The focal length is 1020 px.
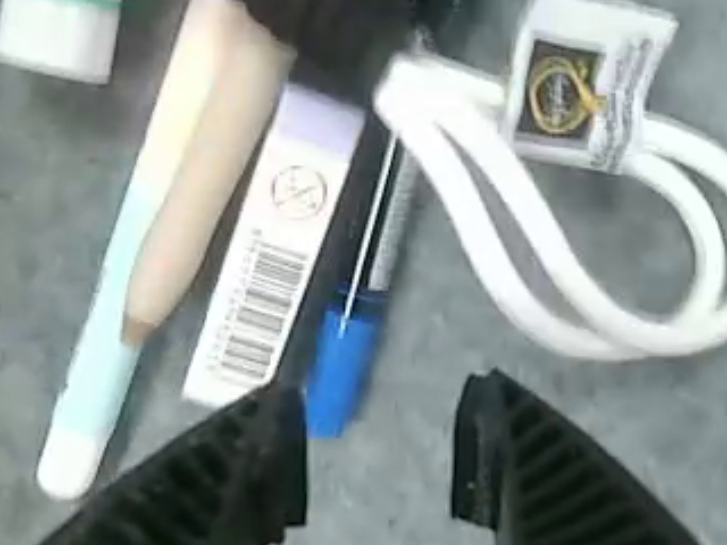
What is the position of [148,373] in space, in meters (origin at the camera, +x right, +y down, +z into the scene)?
(-0.043, 0.020, 0.208)

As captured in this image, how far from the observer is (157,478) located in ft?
0.366

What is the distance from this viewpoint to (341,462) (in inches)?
8.30

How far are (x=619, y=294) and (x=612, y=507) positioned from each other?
104mm

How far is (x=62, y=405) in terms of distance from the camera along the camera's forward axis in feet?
0.657

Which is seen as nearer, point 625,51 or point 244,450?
point 244,450

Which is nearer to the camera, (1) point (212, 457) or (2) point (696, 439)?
(1) point (212, 457)

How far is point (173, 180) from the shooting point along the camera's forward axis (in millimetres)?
191

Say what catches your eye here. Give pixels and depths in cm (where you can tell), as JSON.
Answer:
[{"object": "white cord", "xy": [641, 237]}, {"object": "tag", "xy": [585, 85], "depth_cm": 16.8}]

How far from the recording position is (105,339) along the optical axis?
0.197 meters

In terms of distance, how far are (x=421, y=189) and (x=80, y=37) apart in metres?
0.068

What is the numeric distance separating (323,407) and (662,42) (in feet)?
0.300

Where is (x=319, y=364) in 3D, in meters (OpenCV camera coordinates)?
(-0.009, 0.018, 0.199)

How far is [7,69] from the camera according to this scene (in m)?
0.197

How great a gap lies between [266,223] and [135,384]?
0.049 metres

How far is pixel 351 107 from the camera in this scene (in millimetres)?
178

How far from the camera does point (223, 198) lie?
0.190 meters
